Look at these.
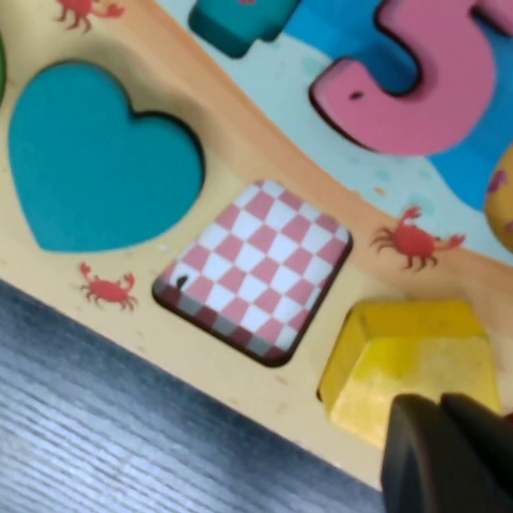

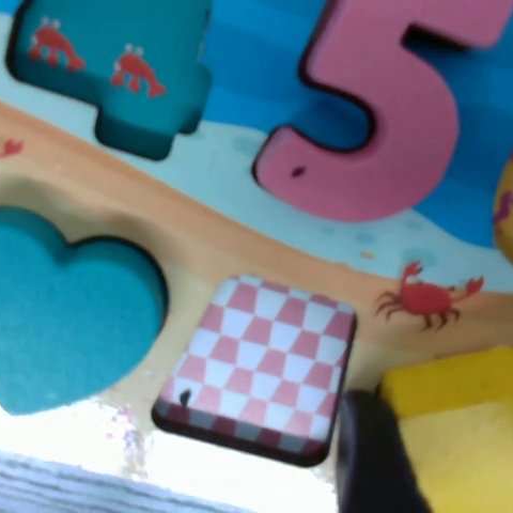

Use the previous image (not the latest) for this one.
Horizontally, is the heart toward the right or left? left
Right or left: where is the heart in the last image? left
